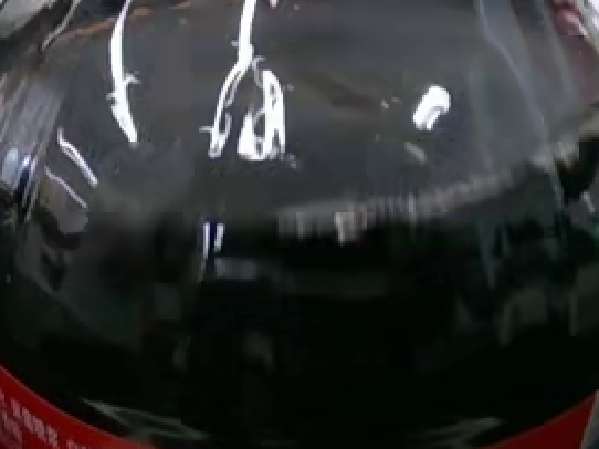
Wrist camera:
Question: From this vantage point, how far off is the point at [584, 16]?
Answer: 7 centimetres

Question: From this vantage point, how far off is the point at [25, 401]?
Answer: 6 centimetres

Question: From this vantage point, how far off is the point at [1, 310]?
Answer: 6 centimetres

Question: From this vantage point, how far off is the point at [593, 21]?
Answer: 7 centimetres

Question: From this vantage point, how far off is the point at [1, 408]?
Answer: 7 centimetres

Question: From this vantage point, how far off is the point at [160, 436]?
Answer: 6 centimetres

